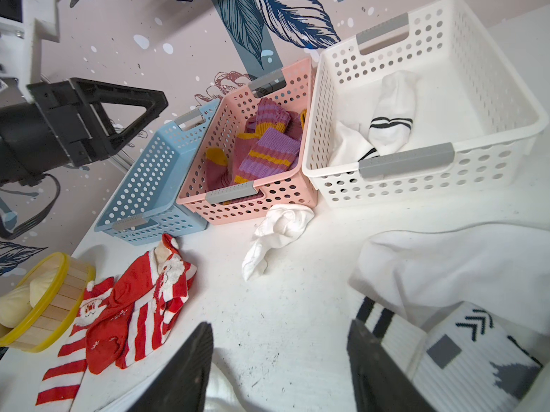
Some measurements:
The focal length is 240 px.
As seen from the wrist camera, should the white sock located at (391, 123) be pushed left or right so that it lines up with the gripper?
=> Left.
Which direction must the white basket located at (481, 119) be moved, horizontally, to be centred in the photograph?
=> Left.
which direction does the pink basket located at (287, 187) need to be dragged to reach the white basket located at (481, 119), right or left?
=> Right.
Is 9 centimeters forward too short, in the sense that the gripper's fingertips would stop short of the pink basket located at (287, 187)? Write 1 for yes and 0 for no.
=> 1
